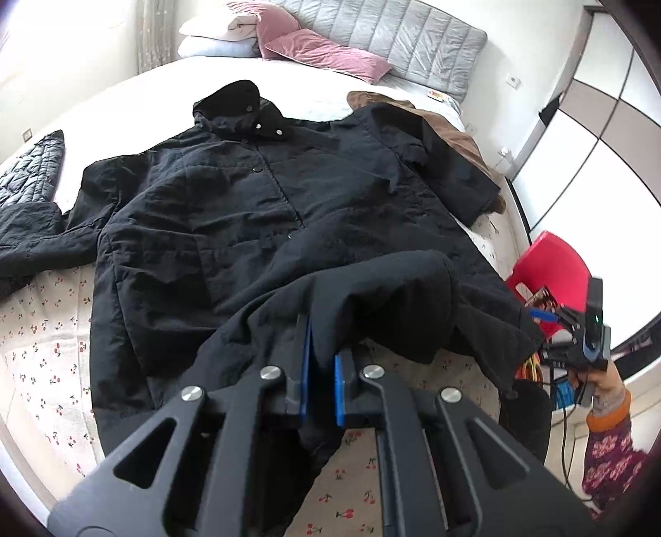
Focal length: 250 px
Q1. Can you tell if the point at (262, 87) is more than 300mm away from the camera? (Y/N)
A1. Y.

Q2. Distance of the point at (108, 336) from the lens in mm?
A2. From the viewpoint of this photo, the point at (108, 336) is 175mm away.

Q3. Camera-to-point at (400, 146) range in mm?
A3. Seen from the camera, the point at (400, 146) lies at a depth of 468mm.

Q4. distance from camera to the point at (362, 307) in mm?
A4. In camera coordinates, the point at (362, 307) has a depth of 107mm.

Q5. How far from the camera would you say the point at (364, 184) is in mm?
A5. The range from the camera to the point at (364, 184) is 405mm.

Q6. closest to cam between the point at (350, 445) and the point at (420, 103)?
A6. Measured from the camera, the closer of the point at (350, 445) and the point at (420, 103) is the point at (350, 445).

